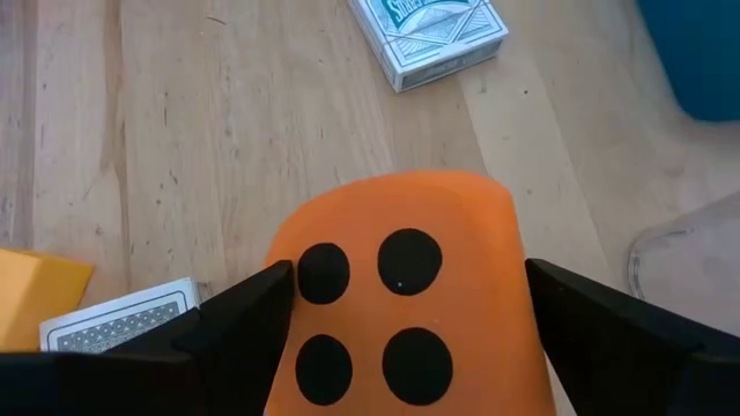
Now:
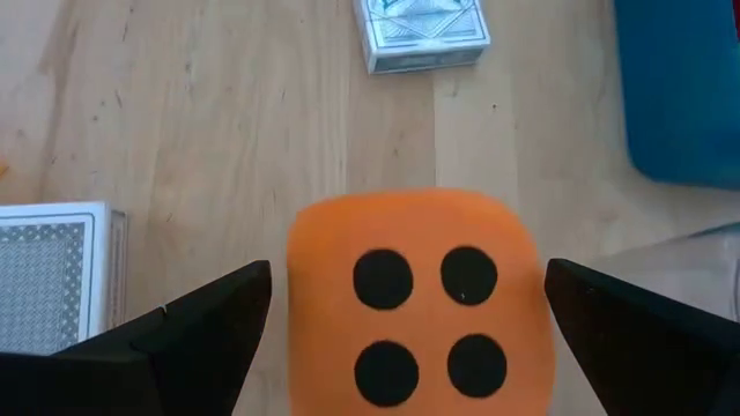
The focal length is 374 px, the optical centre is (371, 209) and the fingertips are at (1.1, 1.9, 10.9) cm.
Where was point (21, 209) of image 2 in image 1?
[117, 303]
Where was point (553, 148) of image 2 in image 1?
[597, 118]
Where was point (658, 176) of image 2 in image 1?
[717, 119]
